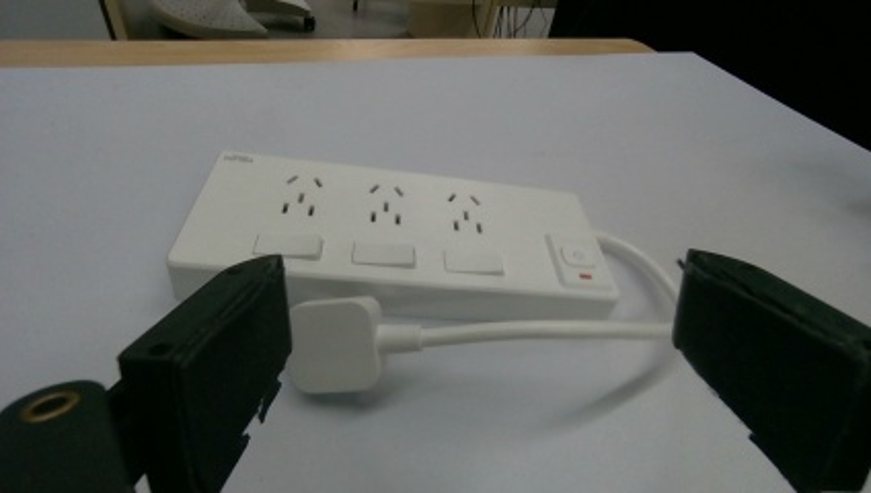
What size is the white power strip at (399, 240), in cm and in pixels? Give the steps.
True size ≈ 20.9 cm
Edge pixels: (186, 223), (602, 258)
Size in pixels = √((602 - 186)² + (258 - 223)²) = 417 px
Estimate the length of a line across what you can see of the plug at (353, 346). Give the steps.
True size ≈ 3.6 cm
Edge pixels: (351, 299), (356, 391)
Size in pixels = √((356 - 351)² + (391 - 299)²) = 92 px
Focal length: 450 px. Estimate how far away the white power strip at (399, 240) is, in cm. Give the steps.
Depth = focal length · true size / size in pixels = 450 · 20.9 / 417 = 22.6 cm
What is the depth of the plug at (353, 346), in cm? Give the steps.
Depth = focal length · true size / size in pixels = 450 · 3.6 / 92 = 17.6 cm
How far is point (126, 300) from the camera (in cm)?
19.8
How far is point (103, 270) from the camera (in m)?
0.208
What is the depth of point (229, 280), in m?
0.081
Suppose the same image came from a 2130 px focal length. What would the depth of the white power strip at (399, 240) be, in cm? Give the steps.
Depth = focal length · true size / size in pixels = 2130 · 20.9 / 417 = 106.8 cm
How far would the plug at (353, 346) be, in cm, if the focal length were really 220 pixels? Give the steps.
Depth = focal length · true size / size in pixels = 220 · 3.6 / 92 = 8.6 cm
